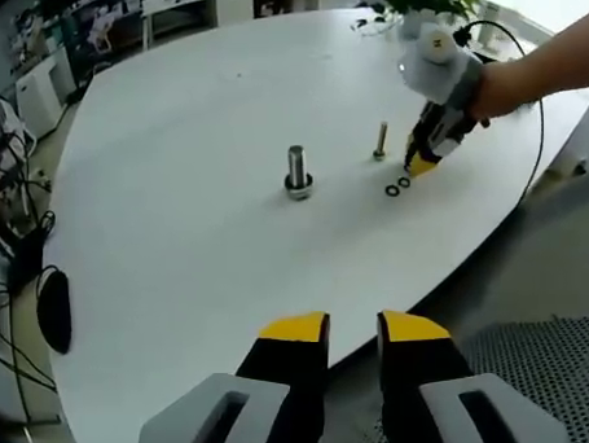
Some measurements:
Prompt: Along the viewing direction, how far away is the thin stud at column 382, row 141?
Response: 35.4 cm

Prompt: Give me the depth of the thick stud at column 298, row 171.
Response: 31.5 cm

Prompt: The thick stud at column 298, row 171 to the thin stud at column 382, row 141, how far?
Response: 13.4 cm

